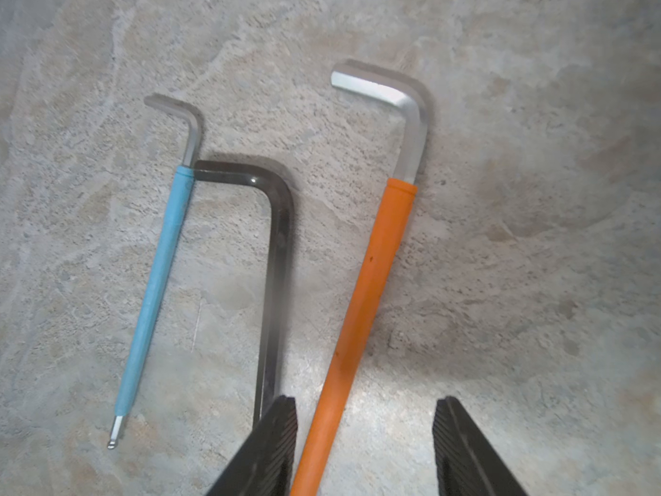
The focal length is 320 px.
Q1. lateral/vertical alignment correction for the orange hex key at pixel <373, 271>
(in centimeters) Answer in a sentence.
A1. Jog 0.2 centimeters right and 1.8 centimeters up.

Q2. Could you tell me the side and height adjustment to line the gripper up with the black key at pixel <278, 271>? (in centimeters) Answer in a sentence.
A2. Correction is 3.7 centimeters left and 1.2 centimeters up.

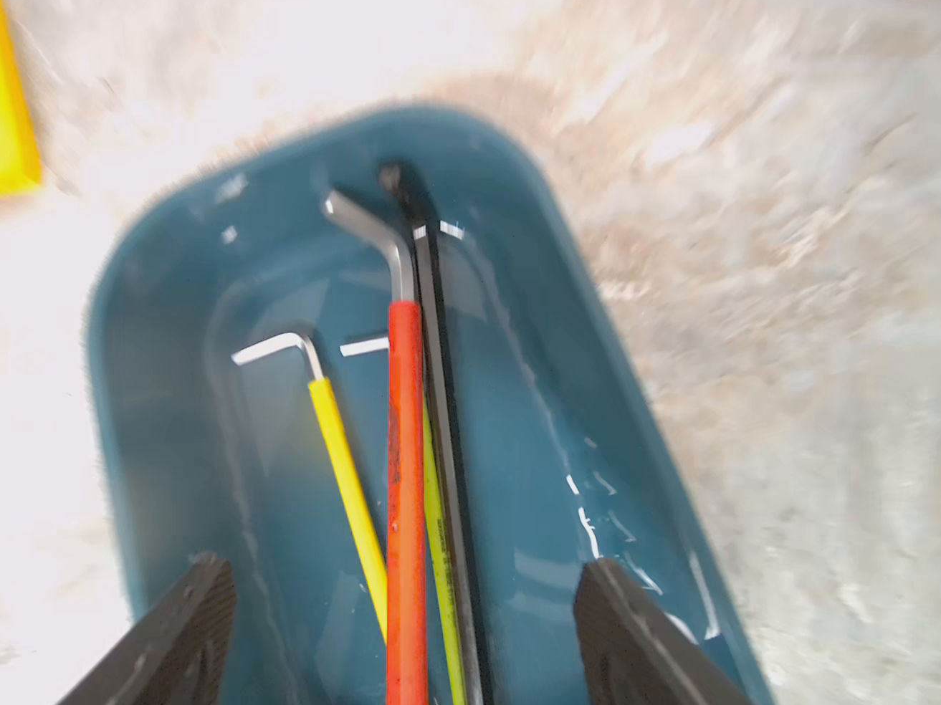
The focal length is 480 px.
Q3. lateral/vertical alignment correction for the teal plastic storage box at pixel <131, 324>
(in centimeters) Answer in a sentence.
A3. Jog 10.1 centimeters left and 0.1 centimeters up.

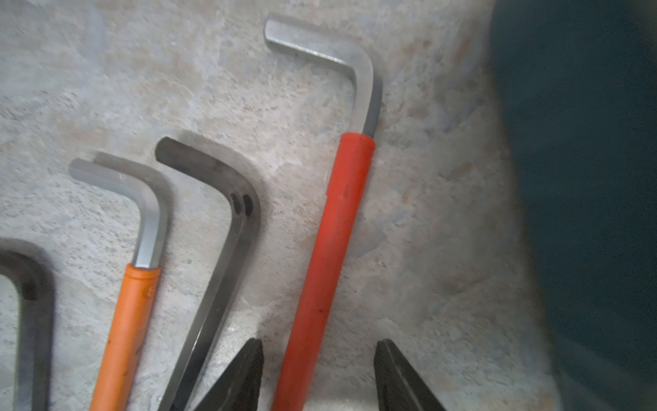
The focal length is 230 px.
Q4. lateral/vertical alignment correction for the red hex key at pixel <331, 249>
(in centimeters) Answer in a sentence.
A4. Jog 0.3 centimeters right and 3.8 centimeters up.

